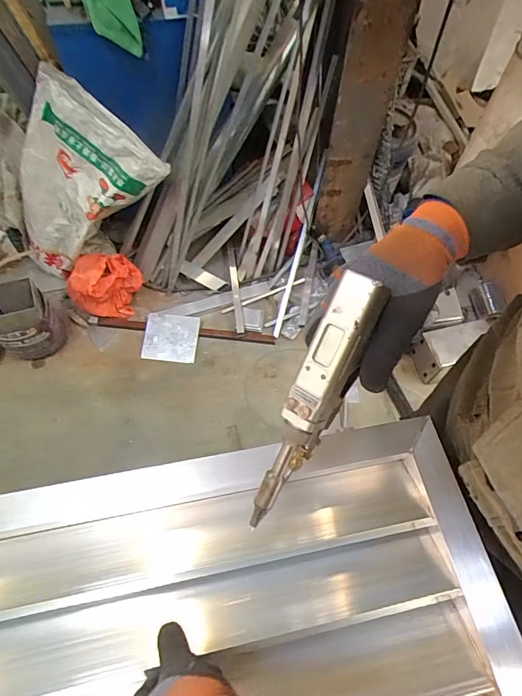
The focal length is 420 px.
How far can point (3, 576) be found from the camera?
1.471ft

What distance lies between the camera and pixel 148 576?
440mm

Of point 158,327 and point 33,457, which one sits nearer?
point 33,457

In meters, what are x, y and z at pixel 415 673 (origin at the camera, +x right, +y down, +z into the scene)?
(0.149, 0.314, 0.404)

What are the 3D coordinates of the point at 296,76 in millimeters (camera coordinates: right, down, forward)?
(115, -873, 1343)

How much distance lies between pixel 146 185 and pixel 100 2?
0.490 meters

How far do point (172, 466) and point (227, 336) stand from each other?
1.072 metres

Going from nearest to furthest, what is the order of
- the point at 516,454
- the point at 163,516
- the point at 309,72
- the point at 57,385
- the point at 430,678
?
the point at 516,454, the point at 430,678, the point at 163,516, the point at 309,72, the point at 57,385

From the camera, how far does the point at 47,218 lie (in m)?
1.572

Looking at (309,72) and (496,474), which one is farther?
(309,72)

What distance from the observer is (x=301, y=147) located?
4.928 ft

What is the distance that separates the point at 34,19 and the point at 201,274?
3.397 ft

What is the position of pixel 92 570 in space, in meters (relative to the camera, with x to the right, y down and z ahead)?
(-0.179, 0.237, 0.444)

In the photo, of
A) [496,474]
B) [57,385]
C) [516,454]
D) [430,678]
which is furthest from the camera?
[57,385]

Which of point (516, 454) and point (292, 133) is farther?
point (292, 133)

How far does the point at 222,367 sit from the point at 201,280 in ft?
1.242

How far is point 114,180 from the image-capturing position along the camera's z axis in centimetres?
133.6

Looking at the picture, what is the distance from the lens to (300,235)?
5.448 ft

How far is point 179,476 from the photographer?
0.478m

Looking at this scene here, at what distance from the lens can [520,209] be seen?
14.12 inches

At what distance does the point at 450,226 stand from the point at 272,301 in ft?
4.126

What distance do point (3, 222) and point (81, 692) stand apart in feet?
5.749

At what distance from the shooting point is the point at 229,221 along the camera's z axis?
5.642 ft
